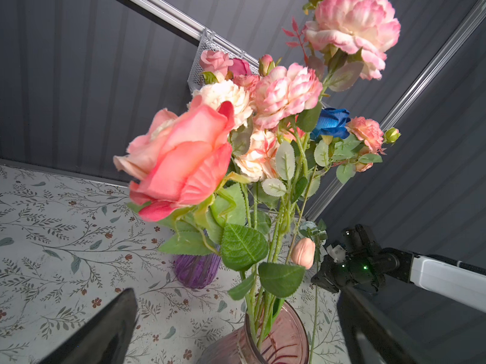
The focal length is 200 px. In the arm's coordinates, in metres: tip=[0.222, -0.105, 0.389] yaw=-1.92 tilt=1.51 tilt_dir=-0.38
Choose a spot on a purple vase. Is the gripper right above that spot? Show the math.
Purple vase: pixel (196, 271)
Spot straight below the gripper: below the picture
Offset right in the picture ≈ 0.050 m
Offset up in the picture ≈ 0.247 m
Picture right, in the arm's axes = (cos(yaw), sin(yaw)) = (cos(-1.92), sin(-1.92)) = (-0.342, -0.940)
Picture up, in the arm's axes = (-sin(yaw), cos(yaw)) = (0.940, -0.342)
Move = offset right × picture right + offset up × picture up = 0.050 × (-0.342, -0.940) + 0.247 × (0.940, -0.342) = (0.215, -0.131) m
New position = tip + move = (0.222, -0.105) + (0.215, -0.131) = (0.437, -0.236) m
Length of the move = √(0.215² + (-0.131)²) = 0.252 m
Lined up (within 0.02 m)? 0.252 ≥ 0.02, so no
